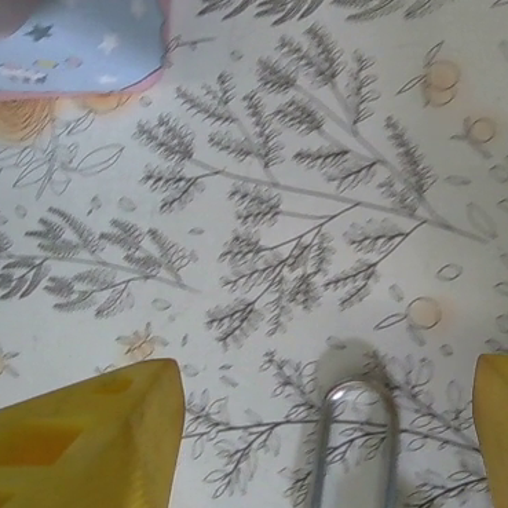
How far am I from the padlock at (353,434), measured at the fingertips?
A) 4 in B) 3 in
B) 3 in
